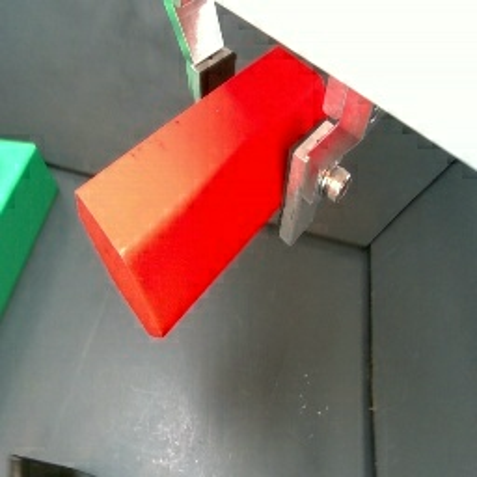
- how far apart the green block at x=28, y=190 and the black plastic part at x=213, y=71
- Approximately 25.3 cm
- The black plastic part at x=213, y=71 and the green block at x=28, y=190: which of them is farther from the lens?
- The green block
